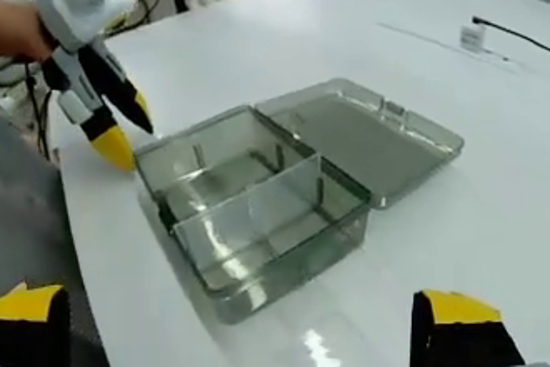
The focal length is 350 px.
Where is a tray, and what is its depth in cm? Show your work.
Location: (260, 214)
Edge pixels: (177, 243), (321, 155)
Span in pixels = √((321 - 177)² + (243 - 155)²) = 169 px
True span ≈ 11.4 cm
Distance = focal length · true span / span in pixels = 350 · 11.4 / 169 = 23.6 cm
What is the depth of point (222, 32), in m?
0.68
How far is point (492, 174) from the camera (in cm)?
25.7
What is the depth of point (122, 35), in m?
0.83
